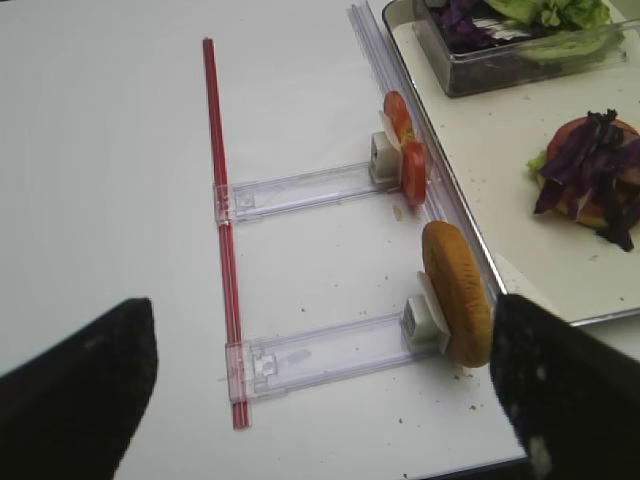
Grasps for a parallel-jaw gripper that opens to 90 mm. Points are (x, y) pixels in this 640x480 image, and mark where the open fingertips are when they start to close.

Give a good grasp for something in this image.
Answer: [[344, 152], [444, 147]]

